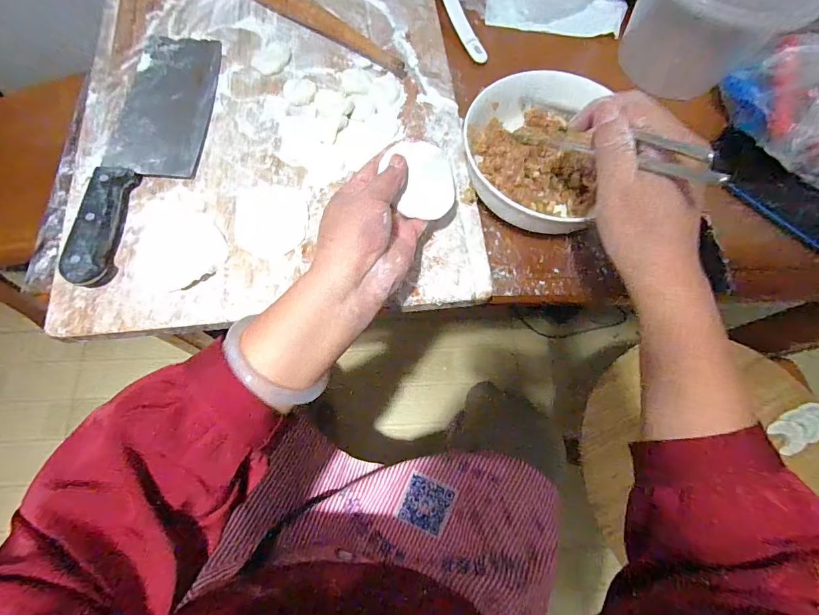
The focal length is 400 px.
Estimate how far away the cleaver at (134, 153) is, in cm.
39.8
